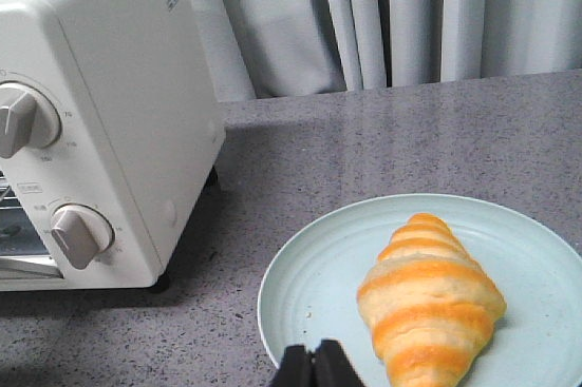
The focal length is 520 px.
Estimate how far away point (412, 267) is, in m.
0.292
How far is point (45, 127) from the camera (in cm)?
26.8
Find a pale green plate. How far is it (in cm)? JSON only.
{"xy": [543, 350], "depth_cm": 29.3}
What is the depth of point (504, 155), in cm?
46.3
